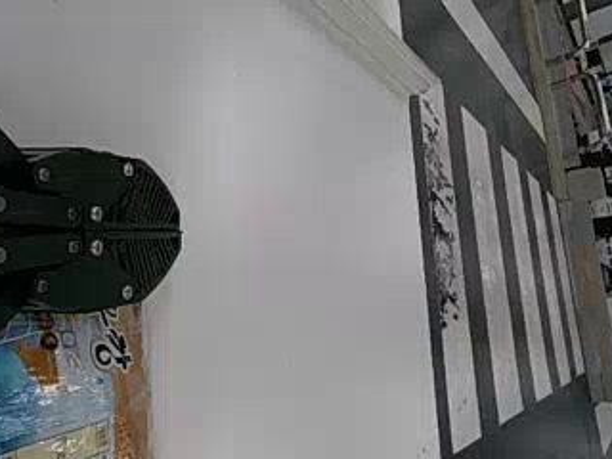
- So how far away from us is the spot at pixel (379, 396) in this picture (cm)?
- Around 35.2 cm
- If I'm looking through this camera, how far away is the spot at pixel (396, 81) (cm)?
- Around 46.8 cm
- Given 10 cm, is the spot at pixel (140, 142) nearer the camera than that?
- No
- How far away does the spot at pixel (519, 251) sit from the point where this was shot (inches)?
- Around 144.5 in
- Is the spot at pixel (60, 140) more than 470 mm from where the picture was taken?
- No
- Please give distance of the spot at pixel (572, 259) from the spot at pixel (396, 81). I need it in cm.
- Around 621.9 cm
